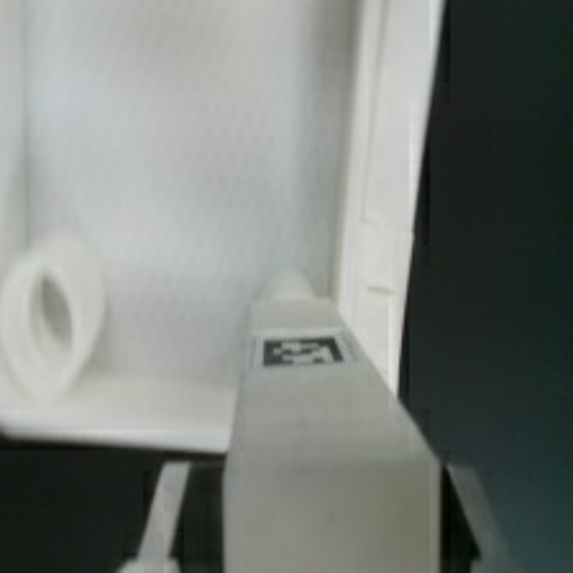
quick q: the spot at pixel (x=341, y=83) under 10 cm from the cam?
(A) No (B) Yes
(A)

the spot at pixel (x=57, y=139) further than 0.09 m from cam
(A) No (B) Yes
(B)

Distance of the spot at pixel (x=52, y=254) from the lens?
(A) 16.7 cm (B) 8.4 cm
(A)

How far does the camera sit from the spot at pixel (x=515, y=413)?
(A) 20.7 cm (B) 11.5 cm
(A)

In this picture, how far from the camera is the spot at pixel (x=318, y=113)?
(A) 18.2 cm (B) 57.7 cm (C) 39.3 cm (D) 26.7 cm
(A)

